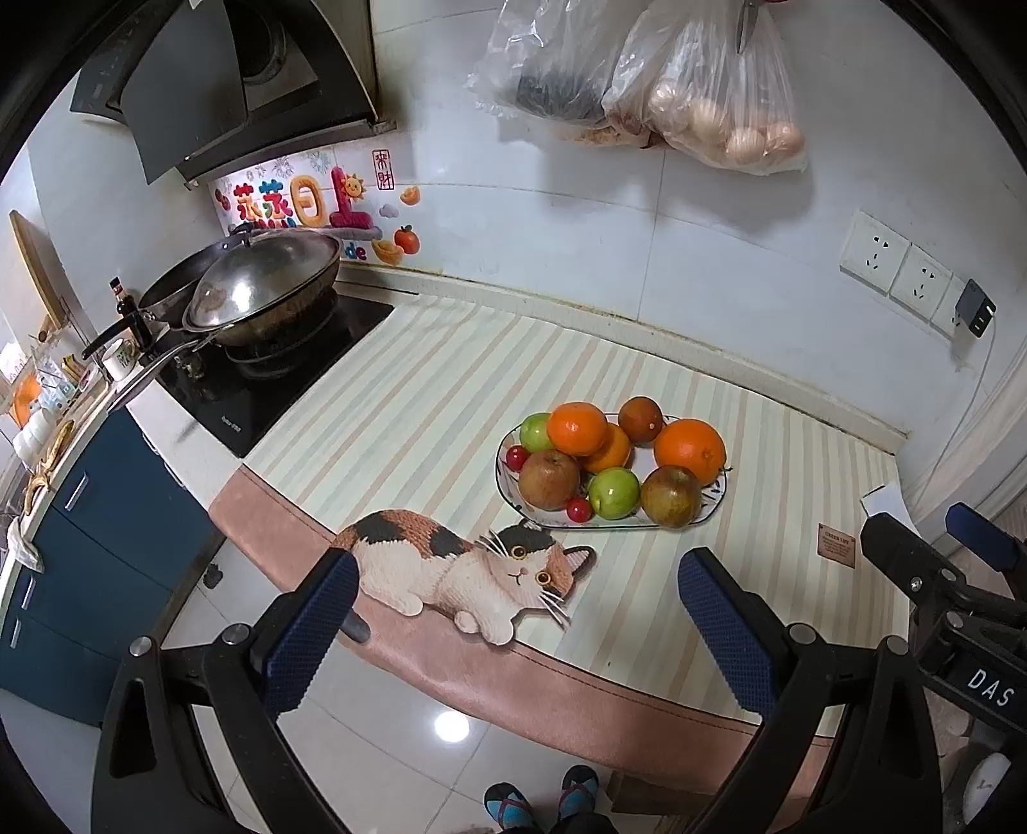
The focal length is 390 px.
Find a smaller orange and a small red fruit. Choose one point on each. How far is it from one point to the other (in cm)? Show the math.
Smaller orange: pixel (615, 450), depth: about 42.8 cm
Small red fruit: pixel (579, 510), depth: about 40.6 cm
Gap across the image: about 7.7 cm
Depth gap = 42.8 - 40.6 = 2.2 cm
Distance = sqrt(gap across the image^2 + depth gap^2) = sqrt(7.7^2 + 2.2^2) = 8.0 cm
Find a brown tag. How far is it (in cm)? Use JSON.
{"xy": [836, 545], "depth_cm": 38.4}
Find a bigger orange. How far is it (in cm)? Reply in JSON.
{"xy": [690, 444], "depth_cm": 40.2}
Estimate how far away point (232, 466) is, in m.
0.48
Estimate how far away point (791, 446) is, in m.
0.49
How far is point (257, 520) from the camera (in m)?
0.43
